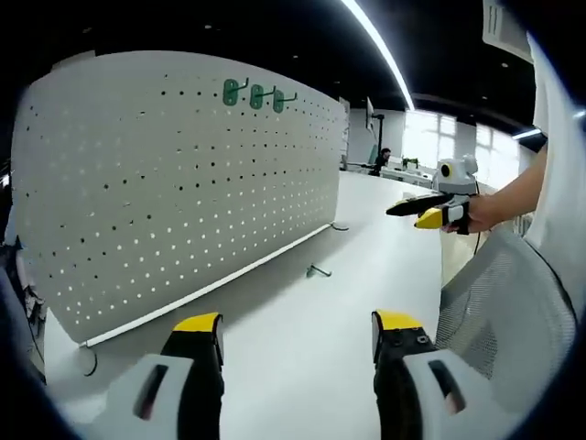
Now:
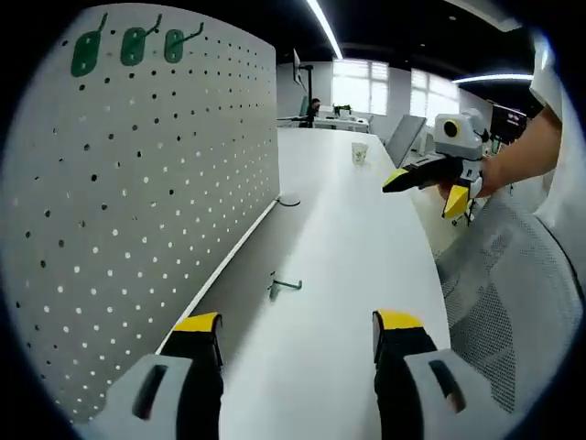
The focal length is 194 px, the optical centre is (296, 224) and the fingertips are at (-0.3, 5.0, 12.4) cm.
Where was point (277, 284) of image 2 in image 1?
[313, 268]
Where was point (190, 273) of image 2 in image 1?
[237, 253]
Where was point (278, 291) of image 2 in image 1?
[313, 273]
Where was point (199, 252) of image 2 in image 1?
[248, 242]
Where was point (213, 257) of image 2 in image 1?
[260, 249]
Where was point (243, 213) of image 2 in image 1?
[296, 225]
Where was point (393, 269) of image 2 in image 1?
[404, 284]
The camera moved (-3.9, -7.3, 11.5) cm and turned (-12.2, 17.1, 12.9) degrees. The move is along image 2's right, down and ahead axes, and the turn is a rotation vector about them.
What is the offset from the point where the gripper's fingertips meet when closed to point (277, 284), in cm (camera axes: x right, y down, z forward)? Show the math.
Same point in image 1: (313, 268)
Lens distortion: small
With the camera's turn undone = (313, 268) rotated by (12.2, -17.1, -12.9) degrees = (260, 228)
Shift in y = 228 - 284 = -56 px
Pixels from centre = 228 - 224 = 4 px
Depth = (focal length · move down - pixels from centre · move ahead) / shift = (194 · (-7.3) - 4 · 11.5) / (-56) = (-1416.2 - 46) / (-56) = -1462.2 / (-56) = 26.1 cm
Right of the camera ≈ -2.6 cm
Down from the camera ≈ 8.4 cm
Offset = (right, down, depth) - fingertips = (-2.6, 8.4, 26.1) - (-0.3, 5.0, 12.4) = (-2.3, 3.4, 13.7) cm
Between the fingers? no
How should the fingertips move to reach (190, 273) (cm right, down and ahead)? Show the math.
Same point in image 1: (237, 253)
Lens distortion: too large to triangulate
Depth by eye ≈ 21.9 cm
Right of the camera ≈ -13.6 cm
Down from the camera ≈ 6.4 cm
Offset = (right, down, depth) - fingertips = (-13.6, 6.4, 21.9) - (-0.3, 5.0, 12.4) = (-13.3, 1.4, 9.5) cm
Between the fingers? no
